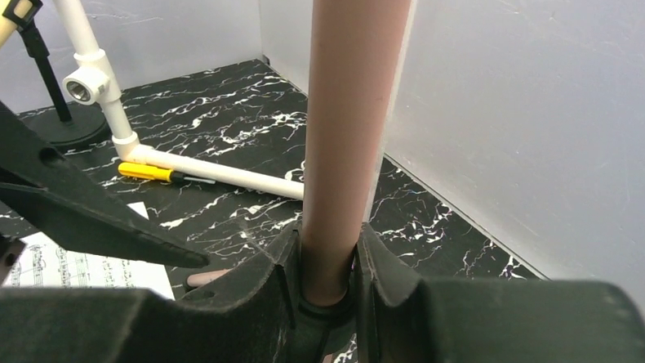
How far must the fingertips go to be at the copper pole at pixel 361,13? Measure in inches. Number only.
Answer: 3.8
